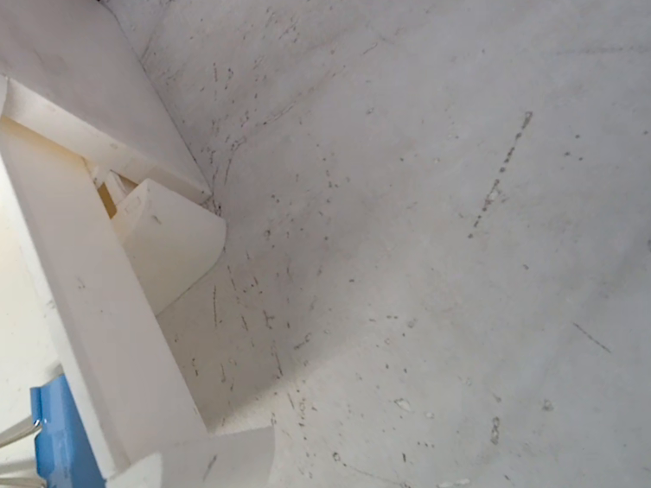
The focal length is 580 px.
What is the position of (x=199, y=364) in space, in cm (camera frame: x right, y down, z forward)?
(-6.6, 6.0, 30.8)

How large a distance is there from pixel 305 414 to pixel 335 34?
0.592ft

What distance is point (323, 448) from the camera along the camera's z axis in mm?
281

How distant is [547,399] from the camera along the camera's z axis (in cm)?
26.3

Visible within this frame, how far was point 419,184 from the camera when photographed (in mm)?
294

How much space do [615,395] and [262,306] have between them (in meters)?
0.138

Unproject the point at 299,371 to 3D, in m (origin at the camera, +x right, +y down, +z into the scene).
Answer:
(-0.015, 0.057, 0.292)

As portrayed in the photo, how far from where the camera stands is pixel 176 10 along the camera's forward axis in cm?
36.2

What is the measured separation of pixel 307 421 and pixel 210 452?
0.122 m

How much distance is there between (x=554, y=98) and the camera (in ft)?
0.936

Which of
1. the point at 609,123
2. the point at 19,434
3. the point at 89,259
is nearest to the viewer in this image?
the point at 89,259

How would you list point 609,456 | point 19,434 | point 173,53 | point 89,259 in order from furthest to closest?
point 173,53
point 609,456
point 19,434
point 89,259

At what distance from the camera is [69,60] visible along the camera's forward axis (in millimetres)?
247

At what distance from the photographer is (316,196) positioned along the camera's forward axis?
30.8 centimetres

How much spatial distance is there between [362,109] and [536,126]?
0.236ft

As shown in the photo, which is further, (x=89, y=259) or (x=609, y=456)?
(x=609, y=456)

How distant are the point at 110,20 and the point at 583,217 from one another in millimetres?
278

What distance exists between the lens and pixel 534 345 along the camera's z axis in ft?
0.879

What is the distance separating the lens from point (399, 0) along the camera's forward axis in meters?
0.316

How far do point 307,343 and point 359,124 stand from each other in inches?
4.06

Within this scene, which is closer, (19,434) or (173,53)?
(19,434)

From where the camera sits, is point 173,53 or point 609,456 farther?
point 173,53

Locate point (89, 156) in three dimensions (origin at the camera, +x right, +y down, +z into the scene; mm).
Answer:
(-99, -35, 233)
